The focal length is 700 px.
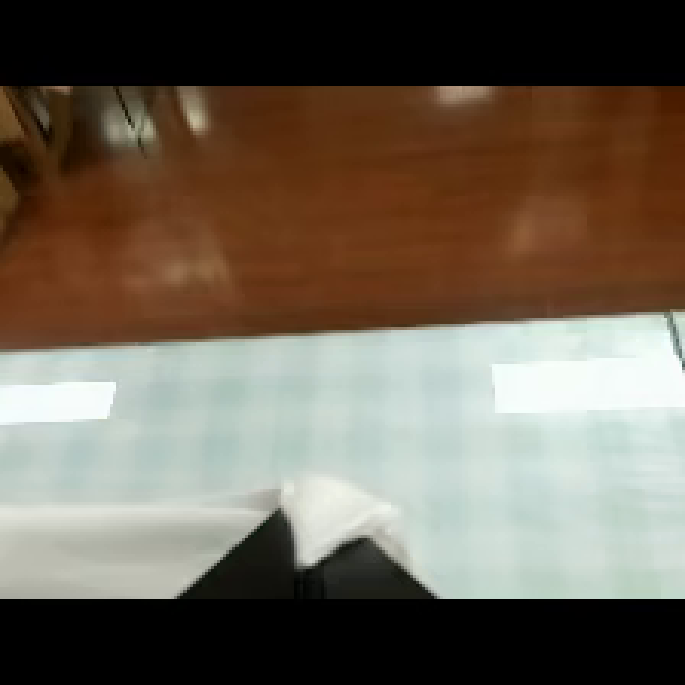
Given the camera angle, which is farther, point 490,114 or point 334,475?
point 490,114

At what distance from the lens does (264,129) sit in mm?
2153

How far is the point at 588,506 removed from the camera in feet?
2.12

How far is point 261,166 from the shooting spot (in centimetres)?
203.9

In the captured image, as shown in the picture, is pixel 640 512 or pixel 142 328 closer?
pixel 640 512

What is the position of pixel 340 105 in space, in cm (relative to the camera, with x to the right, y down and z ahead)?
(13.4, -84.6, 214.5)

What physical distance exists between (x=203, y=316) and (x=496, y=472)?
1.15 metres

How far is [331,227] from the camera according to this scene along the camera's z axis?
182.6cm

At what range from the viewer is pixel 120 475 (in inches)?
29.08

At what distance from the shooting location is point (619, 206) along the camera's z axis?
1.70 m

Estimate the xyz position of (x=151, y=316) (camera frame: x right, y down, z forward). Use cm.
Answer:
(-36.3, -16.3, 174.4)

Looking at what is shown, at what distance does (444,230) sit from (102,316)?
88.6cm

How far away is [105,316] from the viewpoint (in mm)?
1770

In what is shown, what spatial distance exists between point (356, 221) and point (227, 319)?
43.6 centimetres

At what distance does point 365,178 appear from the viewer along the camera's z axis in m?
1.92

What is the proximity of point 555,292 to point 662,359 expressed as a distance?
894 mm

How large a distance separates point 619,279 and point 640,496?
3.514ft

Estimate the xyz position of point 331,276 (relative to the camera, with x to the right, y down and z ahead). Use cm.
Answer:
(8.5, -25.8, 172.0)

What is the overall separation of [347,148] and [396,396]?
144.0cm

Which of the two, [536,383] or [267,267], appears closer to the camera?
[536,383]

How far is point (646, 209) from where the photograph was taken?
168.6 cm
